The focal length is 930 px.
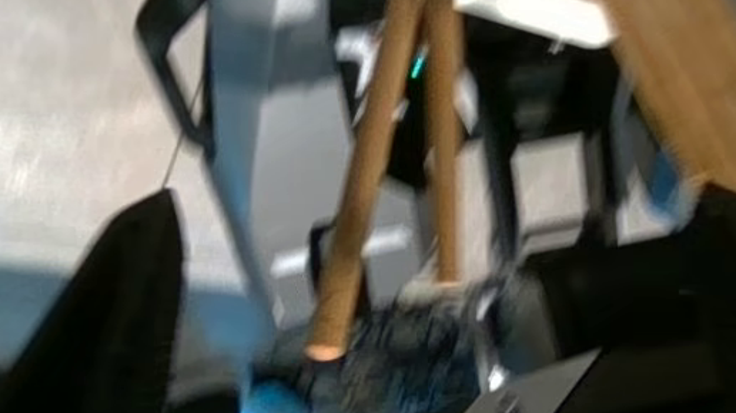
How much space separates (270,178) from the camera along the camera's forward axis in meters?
0.756

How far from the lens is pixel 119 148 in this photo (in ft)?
3.564

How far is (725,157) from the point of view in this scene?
7.84 inches

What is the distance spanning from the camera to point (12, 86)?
39.14 inches

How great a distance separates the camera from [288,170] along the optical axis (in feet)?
2.458

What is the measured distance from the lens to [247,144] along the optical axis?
28.73 inches

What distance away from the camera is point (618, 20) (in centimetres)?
21.8

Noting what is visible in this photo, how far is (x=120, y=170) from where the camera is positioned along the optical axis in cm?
111.3

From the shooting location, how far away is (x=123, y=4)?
936mm
